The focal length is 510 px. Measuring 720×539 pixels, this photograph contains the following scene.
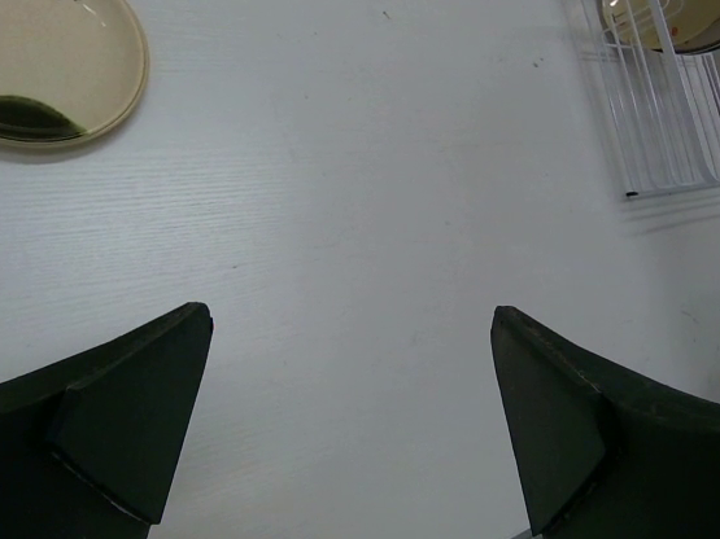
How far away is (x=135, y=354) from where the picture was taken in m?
0.11

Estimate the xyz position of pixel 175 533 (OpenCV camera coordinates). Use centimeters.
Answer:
(-12.7, 18.2, 35.3)

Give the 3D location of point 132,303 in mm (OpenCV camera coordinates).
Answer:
(-161, 24, 364)

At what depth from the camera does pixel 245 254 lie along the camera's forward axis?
15.99 inches

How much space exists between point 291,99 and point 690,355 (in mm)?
579

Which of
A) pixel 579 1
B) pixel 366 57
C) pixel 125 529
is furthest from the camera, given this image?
pixel 579 1

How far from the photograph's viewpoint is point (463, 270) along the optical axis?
50.0cm

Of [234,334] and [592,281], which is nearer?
[234,334]

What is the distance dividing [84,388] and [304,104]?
0.40 metres

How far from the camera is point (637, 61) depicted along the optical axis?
0.69m

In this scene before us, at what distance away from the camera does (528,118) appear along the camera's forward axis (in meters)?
0.58

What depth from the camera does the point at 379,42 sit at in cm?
50.2

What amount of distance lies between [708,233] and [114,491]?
0.81 metres

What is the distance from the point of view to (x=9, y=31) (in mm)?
353

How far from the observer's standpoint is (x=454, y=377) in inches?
18.67

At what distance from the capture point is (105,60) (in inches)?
14.87

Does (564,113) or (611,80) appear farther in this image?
(611,80)

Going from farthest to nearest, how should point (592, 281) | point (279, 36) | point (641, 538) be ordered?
point (592, 281), point (279, 36), point (641, 538)

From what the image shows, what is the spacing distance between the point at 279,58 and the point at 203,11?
7.3 centimetres

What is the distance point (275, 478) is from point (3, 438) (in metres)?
0.35

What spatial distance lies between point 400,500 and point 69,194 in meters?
0.35

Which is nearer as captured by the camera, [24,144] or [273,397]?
[24,144]

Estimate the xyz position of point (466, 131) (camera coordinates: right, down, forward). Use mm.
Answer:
(113, -146, 533)
